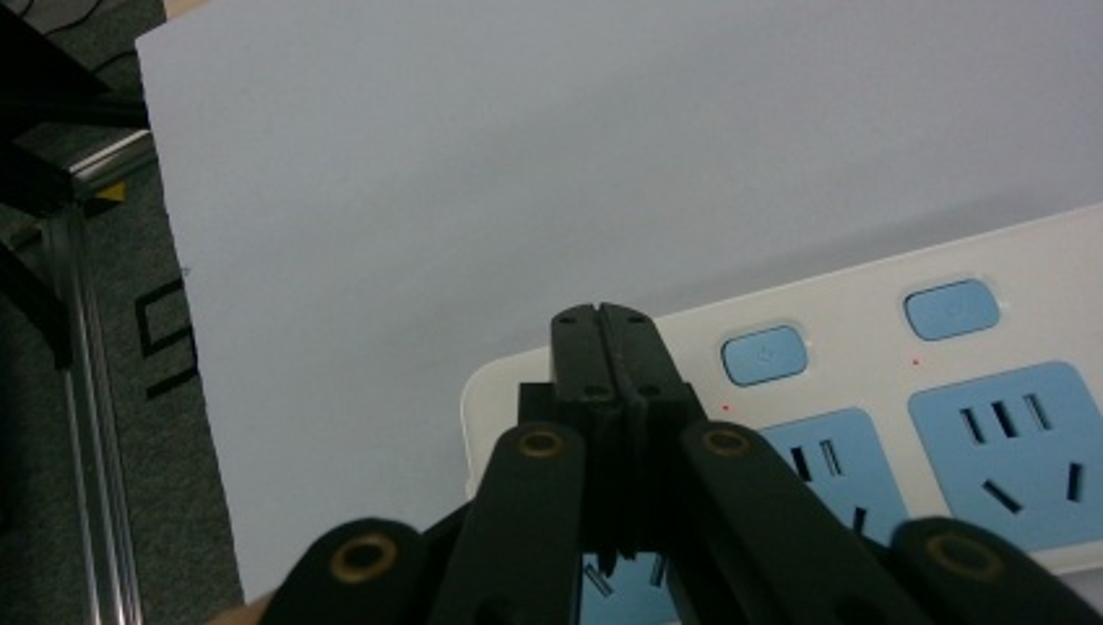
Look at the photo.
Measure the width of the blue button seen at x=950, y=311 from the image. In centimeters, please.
1.0 cm

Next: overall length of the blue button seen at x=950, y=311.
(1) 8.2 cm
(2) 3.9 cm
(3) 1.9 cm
3

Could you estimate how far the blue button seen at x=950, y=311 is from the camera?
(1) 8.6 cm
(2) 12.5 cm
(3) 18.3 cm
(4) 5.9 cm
2

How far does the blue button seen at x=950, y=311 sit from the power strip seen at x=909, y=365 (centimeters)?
1.6 cm

